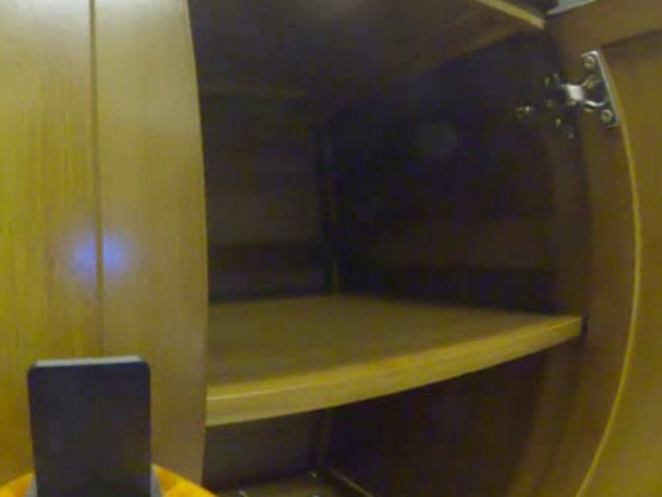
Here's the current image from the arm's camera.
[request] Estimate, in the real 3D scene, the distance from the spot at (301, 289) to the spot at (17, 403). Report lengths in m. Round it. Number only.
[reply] 0.44
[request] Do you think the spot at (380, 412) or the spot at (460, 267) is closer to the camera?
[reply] spot at (460, 267)
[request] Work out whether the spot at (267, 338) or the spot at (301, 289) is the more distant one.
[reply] spot at (301, 289)
